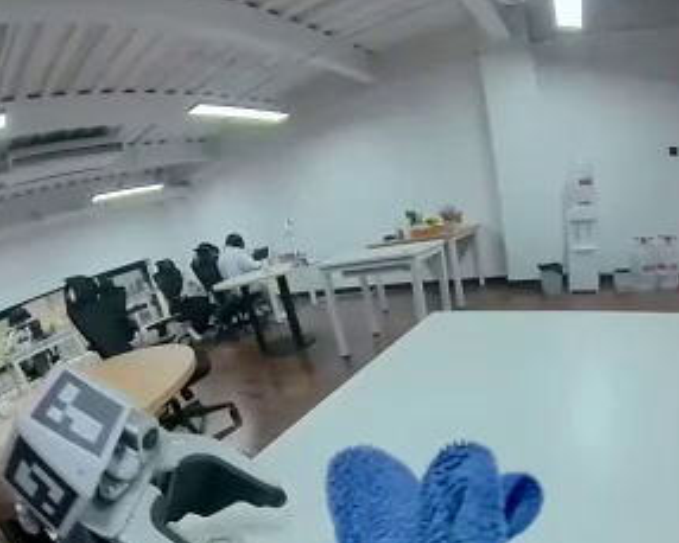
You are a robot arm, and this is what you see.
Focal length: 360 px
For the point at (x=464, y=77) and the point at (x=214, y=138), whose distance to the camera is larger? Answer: The point at (x=214, y=138).
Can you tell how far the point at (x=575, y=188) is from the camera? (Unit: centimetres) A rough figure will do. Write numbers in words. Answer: Three hundred ten centimetres.
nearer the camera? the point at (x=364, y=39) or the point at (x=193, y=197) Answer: The point at (x=364, y=39).
